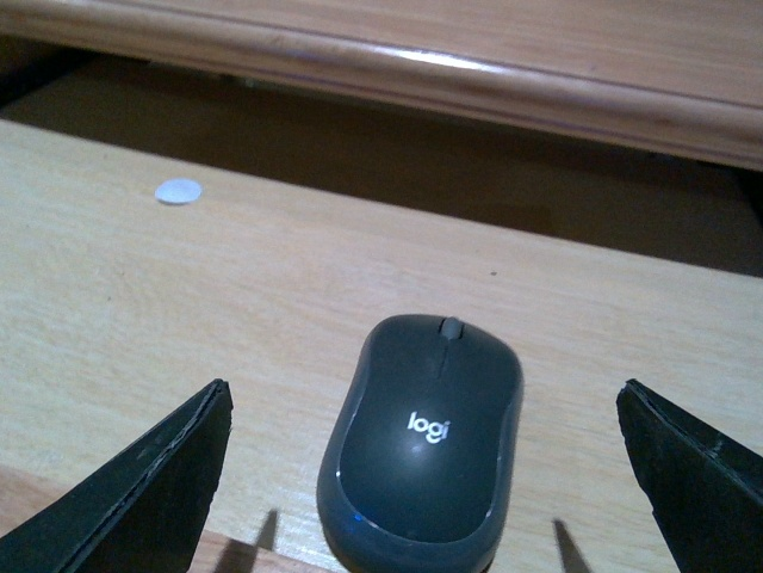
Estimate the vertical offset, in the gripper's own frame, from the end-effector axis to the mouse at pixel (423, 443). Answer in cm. down 3.3 cm
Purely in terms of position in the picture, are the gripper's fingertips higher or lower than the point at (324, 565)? higher
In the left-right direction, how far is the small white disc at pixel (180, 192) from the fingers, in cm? left 12.1 cm
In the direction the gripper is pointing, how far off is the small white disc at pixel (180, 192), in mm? 180 mm
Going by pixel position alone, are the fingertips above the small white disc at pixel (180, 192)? no
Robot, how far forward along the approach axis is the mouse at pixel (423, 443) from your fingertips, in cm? 1.8 cm
